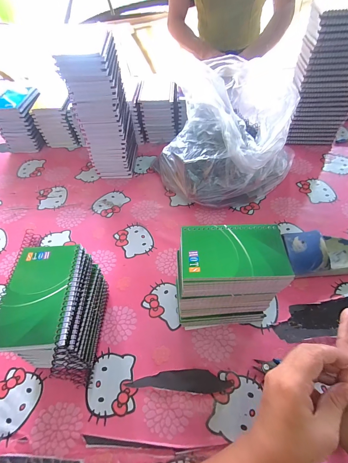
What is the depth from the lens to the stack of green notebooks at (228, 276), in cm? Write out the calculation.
Edges: (177, 276), (294, 276)
Actual size across the line of sight ≈ 17.6 cm
Size in the image = 294 - 177 = 117 px
Focal length ≈ 250 px
Depth = focal length * actual size / size in the image = 250 * 17.6 / 117 = 37.6 cm
